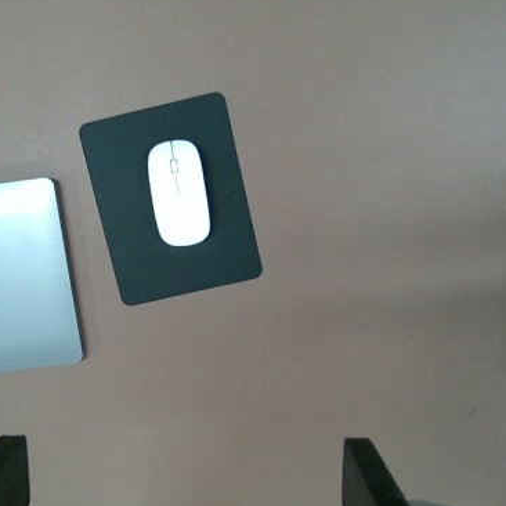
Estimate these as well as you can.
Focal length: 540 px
from the fingertips, is the mouse under 1000 millimeters away
Yes.
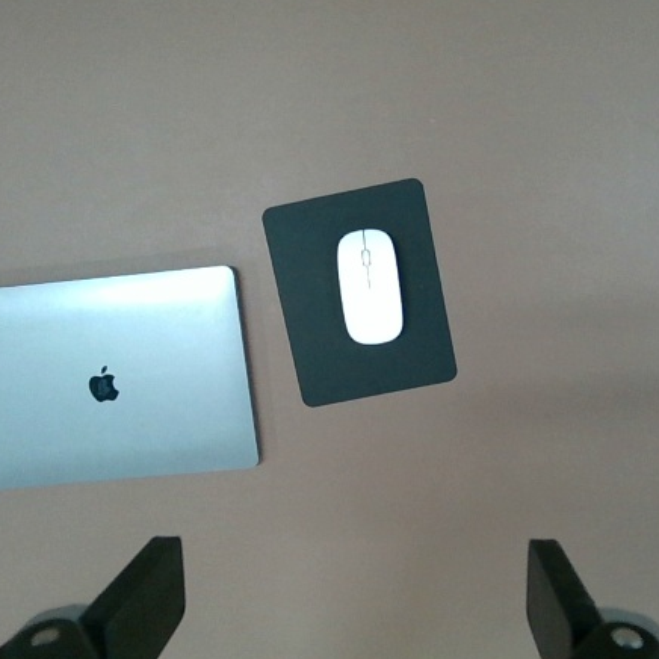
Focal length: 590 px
from the fingertips, is the mouse under 300 millimeters away
No.
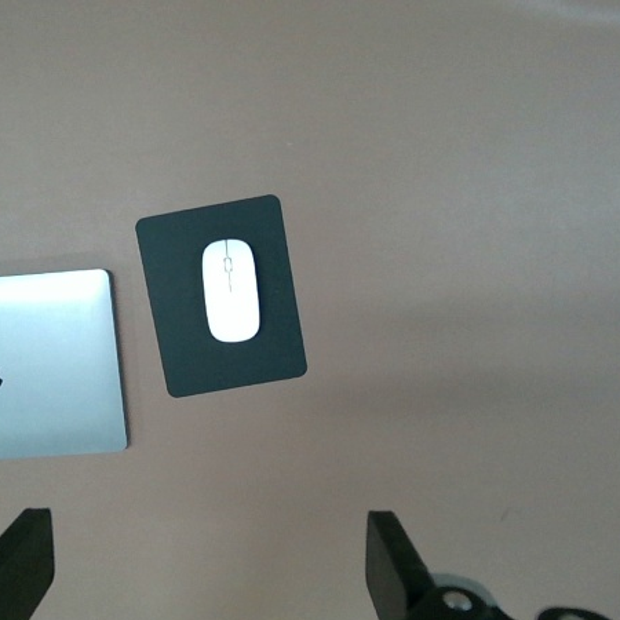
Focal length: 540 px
from the fingertips, is the mouse under 300 millimeters away
No.
